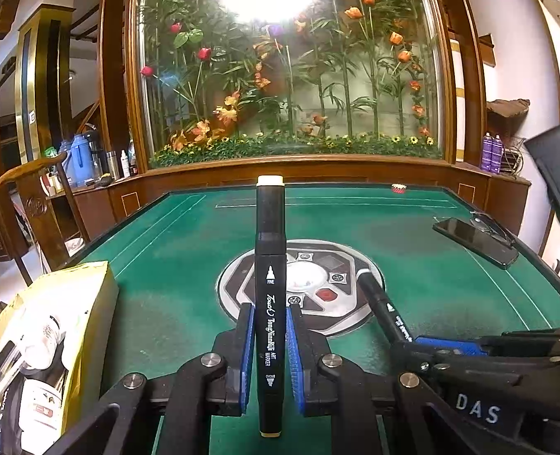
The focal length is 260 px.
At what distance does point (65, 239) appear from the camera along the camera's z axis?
1541 millimetres

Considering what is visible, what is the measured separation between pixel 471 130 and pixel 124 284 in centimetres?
173.9

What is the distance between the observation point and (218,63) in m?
1.139

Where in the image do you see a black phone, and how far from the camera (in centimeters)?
[476,241], 32.7 centimeters

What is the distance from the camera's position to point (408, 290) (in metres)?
0.254

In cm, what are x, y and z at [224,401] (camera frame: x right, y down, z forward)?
(-1.6, 5.0, 6.0)

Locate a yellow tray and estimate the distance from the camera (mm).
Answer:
(100, 285), 213 mm

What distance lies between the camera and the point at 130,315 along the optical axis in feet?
0.773

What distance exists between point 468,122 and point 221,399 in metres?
1.729

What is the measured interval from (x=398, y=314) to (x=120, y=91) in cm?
186.1

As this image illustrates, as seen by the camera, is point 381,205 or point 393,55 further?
point 393,55

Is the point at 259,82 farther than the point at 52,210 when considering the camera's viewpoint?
No

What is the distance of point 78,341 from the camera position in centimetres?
13.5

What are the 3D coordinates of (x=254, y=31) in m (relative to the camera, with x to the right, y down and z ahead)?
(-0.118, -1.041, 1.046)

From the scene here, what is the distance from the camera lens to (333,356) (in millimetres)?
78

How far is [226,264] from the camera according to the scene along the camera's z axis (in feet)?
1.085

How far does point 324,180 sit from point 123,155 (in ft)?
3.975

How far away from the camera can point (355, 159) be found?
1.210m

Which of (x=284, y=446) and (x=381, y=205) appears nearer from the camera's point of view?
(x=284, y=446)

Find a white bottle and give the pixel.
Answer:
(40,339)
